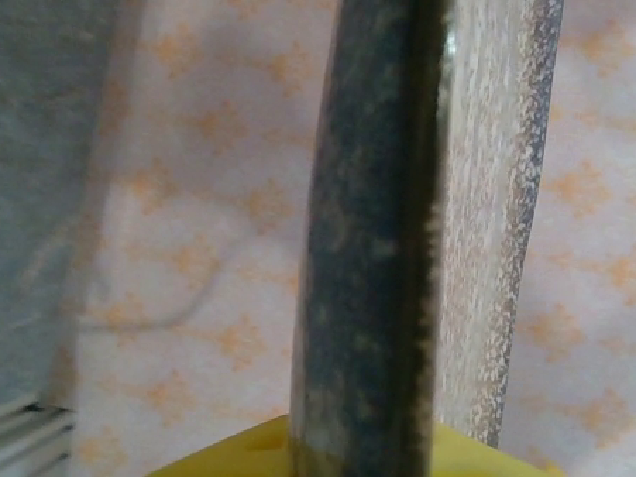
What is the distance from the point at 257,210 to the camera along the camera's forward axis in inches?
22.57

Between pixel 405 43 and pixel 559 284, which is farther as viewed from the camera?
pixel 559 284

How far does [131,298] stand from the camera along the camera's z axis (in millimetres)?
589

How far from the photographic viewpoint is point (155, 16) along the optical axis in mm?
590

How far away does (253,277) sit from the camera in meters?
0.573

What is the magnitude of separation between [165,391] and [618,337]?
457mm

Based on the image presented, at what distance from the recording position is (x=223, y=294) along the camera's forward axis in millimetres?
577

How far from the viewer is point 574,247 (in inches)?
20.81

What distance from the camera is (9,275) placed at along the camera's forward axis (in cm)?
44.8

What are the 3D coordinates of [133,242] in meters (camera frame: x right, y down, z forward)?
(-0.193, 0.004, 0.590)

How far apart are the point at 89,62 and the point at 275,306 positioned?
0.284 m

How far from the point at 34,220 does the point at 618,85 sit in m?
0.547

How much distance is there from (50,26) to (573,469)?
1.987ft

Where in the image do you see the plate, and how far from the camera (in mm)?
(375,178), 57 mm

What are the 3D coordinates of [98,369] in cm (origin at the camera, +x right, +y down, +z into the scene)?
(-23.0, 13.7, 59.3)

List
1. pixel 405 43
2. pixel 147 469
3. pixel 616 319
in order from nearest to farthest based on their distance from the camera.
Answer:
1. pixel 405 43
2. pixel 616 319
3. pixel 147 469

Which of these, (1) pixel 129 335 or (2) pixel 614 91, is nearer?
(2) pixel 614 91

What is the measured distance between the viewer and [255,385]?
1.872 ft
